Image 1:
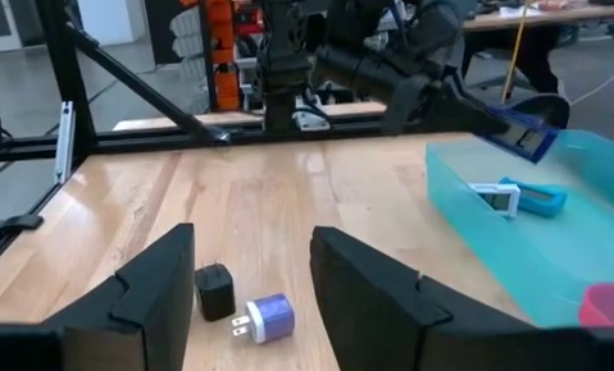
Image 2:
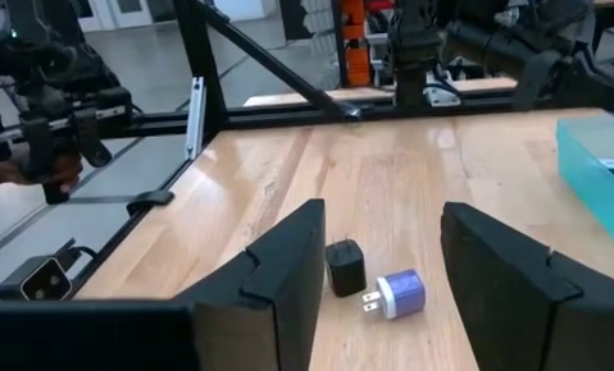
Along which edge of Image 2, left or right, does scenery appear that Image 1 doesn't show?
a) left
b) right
a) left
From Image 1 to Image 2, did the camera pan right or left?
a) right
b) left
b) left
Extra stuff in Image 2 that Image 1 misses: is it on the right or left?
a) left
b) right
a) left
